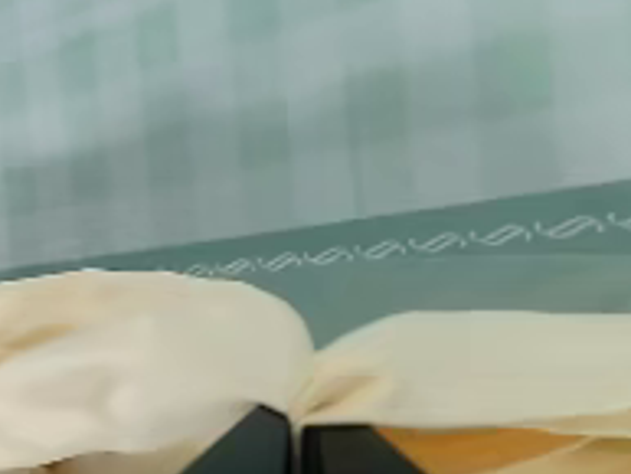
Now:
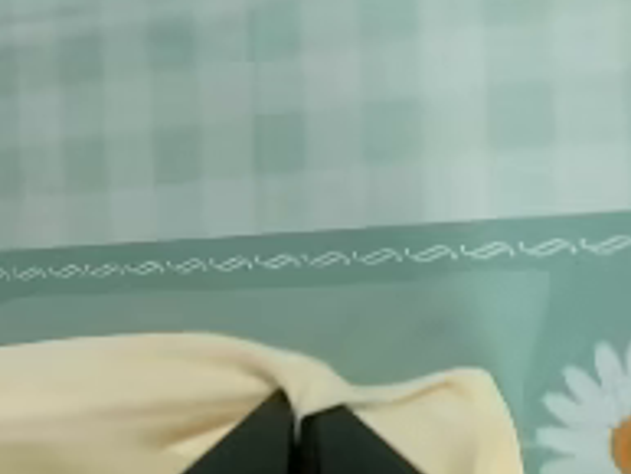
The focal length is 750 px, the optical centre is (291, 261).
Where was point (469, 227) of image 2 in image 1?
[621, 188]
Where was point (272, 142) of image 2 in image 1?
[367, 107]
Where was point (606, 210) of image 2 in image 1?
out of view
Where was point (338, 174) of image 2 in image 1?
[447, 138]
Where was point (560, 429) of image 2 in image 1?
out of view
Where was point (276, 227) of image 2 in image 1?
[377, 208]
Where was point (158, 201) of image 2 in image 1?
[245, 189]
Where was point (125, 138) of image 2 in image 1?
[207, 122]
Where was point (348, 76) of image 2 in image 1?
[452, 16]
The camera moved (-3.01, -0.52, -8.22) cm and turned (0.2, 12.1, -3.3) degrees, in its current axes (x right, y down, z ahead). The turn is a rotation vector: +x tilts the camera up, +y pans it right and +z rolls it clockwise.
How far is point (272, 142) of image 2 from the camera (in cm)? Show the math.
In image 1: (367, 107)
Lens distortion: small
Without the rotation = (367, 107) rotated by (-0.2, -12.1, 3.3) degrees = (217, 110)
Shift in x = 217 - 272 = -55 px
Pixels from centre = 217 - 291 = -74 px
Depth = (focal length × move right - pixels from centre × move ahead) / shift = (750 × (-3.01) - (-74) × (-8.22)) / (-55) = (-2257.5 - 608.28) / (-55) = -2865.78 / (-55) = 52.1 cm
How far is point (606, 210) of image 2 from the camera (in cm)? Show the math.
In image 1: out of view, so can't triangulate
Estimated depth ≈ 44.1 cm
